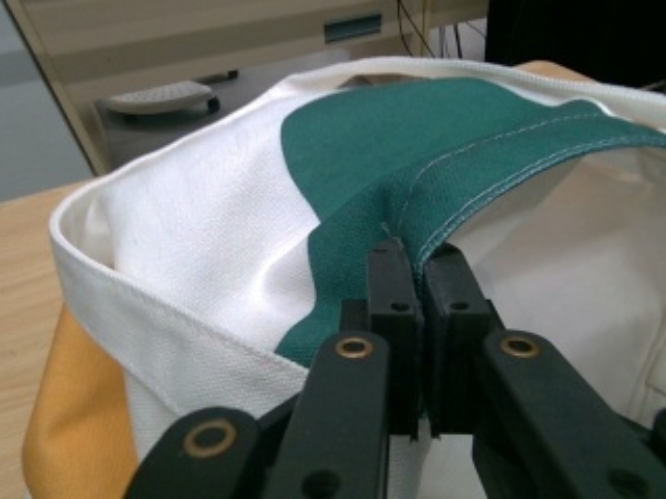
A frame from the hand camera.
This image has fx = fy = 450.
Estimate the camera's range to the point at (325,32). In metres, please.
Around 1.492 m.
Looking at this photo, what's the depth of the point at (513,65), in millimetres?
Around 1450 mm.
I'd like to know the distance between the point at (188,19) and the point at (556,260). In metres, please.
Around 1.405 m.
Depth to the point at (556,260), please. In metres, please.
Around 0.179 m.
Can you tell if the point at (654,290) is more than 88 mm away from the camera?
Yes.
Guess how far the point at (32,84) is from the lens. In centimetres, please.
Around 123.1 cm.
